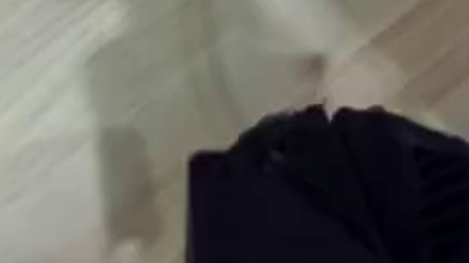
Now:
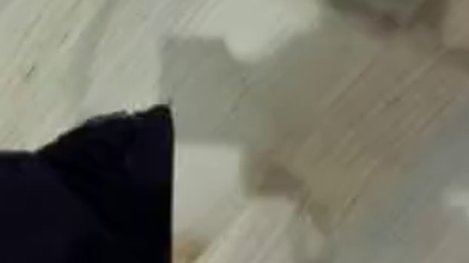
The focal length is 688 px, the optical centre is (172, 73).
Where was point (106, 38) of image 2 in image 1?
out of view
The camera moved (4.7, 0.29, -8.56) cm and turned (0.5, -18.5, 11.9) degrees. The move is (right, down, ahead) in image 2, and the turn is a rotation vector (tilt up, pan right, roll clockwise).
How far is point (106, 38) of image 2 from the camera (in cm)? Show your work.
In image 1: out of view, so can't triangulate
Depth ≈ 40.2 cm
